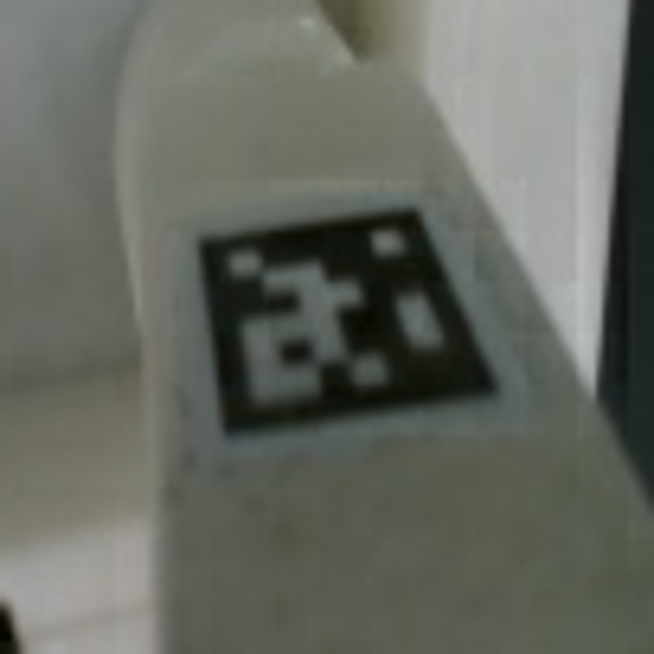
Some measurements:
<question>From the camera, how far is the spot at pixel (3, 291)?</question>
<answer>13.8 centimetres</answer>
<question>what is distance of the spot at pixel (452, 432) to the camera</question>
<answer>7.7 centimetres</answer>
<question>depth of the spot at pixel (99, 86)</question>
<answer>13.6 centimetres</answer>
<question>Give the 3D distance separating the spot at pixel (16, 599) and the spot at pixel (99, 86).</question>
<answer>4.0 centimetres</answer>
<question>In this photo, does the spot at pixel (16, 599) lie less than 30 centimetres from the point the shot was taken from?</question>
<answer>yes</answer>
<question>does the camera sit more than 9.5 centimetres from the spot at pixel (548, 157)</question>
<answer>yes</answer>
